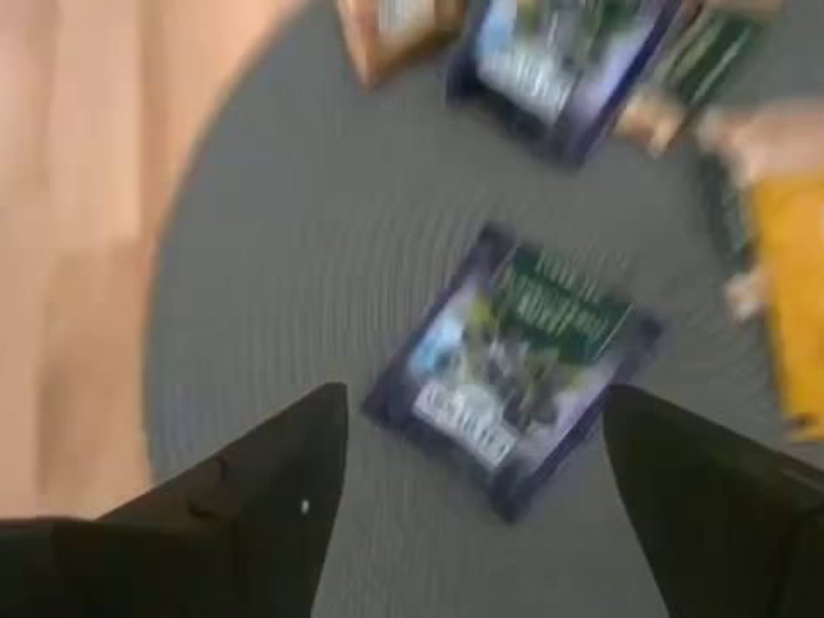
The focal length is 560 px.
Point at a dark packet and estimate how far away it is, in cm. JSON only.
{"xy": [512, 368], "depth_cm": 17.4}
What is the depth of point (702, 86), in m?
0.178
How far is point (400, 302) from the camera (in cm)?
18.7
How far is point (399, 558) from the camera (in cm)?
16.7
